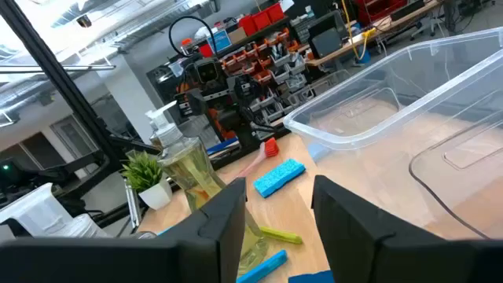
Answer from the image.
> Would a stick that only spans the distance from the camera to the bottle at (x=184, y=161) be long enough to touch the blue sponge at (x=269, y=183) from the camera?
no
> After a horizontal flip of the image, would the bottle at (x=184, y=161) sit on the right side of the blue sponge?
yes
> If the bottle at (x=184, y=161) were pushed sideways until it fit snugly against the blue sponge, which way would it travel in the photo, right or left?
right
